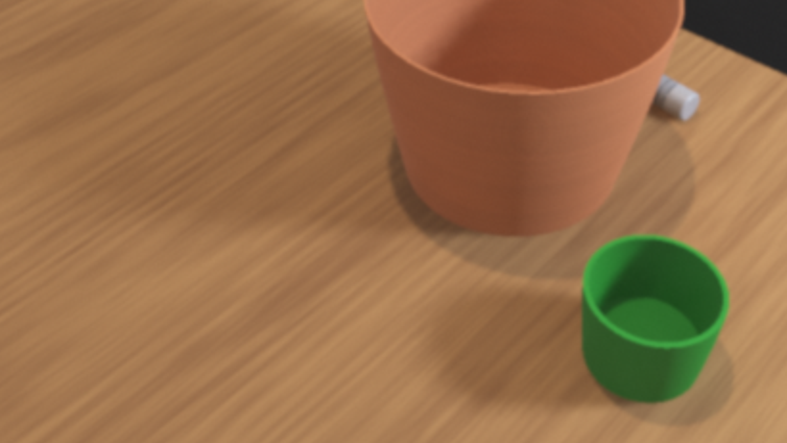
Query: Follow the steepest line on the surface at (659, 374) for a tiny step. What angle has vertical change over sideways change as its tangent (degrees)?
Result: 85
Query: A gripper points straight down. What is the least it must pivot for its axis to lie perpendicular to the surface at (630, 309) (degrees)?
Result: 0
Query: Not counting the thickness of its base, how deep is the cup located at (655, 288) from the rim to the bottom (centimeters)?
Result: 3.7
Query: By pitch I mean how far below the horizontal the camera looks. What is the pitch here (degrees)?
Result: 48
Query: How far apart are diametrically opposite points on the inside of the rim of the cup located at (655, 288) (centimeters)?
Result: 5.5
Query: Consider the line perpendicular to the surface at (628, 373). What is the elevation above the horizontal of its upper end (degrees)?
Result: 5
